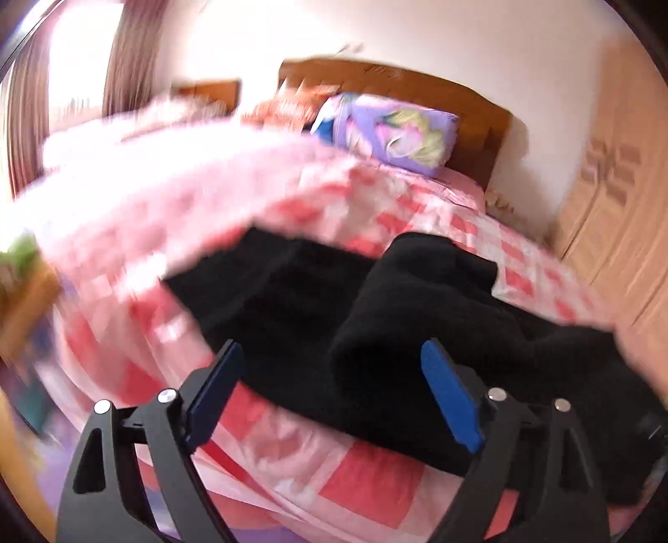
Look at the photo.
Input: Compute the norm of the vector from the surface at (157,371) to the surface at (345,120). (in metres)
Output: approximately 1.282 metres
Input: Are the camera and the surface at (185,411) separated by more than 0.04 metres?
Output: yes
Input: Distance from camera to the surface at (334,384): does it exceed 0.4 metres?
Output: no
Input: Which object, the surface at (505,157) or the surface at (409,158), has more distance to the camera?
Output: the surface at (505,157)
